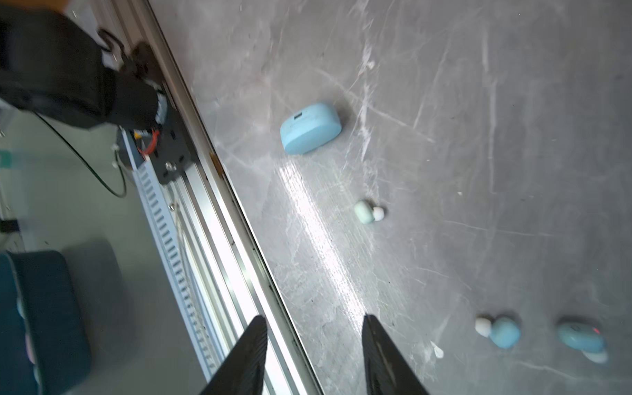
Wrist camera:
Which is at less depth: the surface at 113,199 or the blue case at 310,128?
[A] the surface at 113,199
[B] the blue case at 310,128
B
Now determine: the surface at 303,298 or the loose mint bud at 365,211, which is farther from the camera?
[A] the surface at 303,298
[B] the loose mint bud at 365,211
A
What is the distance between the camera and the surface at 50,101?
[A] 8.0 inches
[B] 12.3 inches
A
The surface at 298,51 nearer to the lens than the surface at 168,393?
[A] No
[B] Yes
B
How far into the scene is the surface at 152,319, counting from the camera?
[A] 52.8 inches
[B] 26.3 inches
[C] 6.5 inches
[D] 13.1 inches
D
Is the gap between the camera and the surface at 162,217 smaller than 31 inches?
[A] No
[B] Yes
B
Please estimate how far the loose mint bud at 365,211 lies from the blue case at 310,128.
[A] 5.6 inches
[B] 3.3 inches
B
